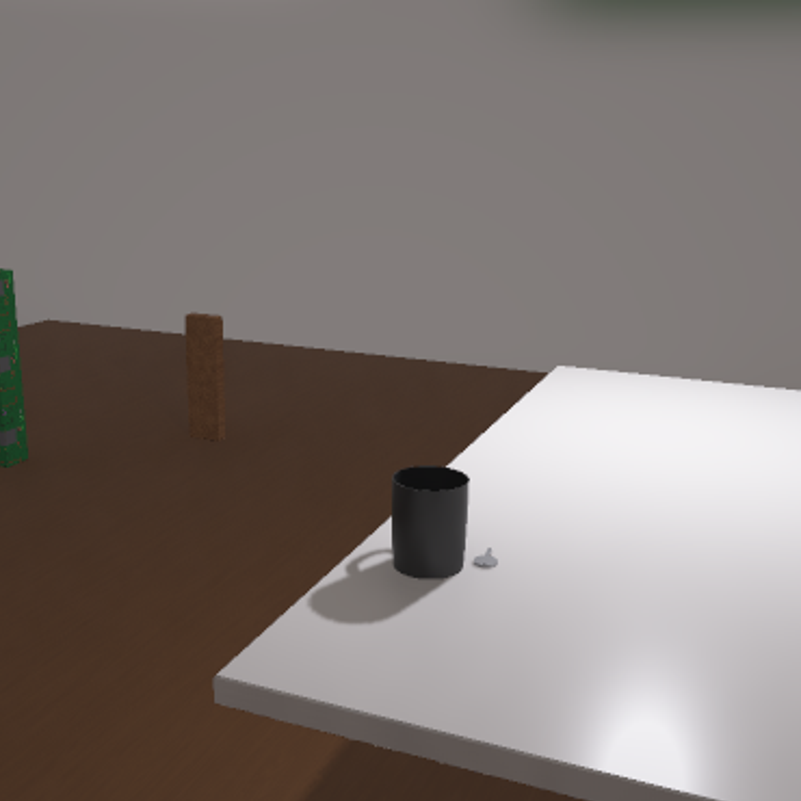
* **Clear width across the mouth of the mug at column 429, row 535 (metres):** 0.08
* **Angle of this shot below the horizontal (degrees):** 15
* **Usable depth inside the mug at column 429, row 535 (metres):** 0.10
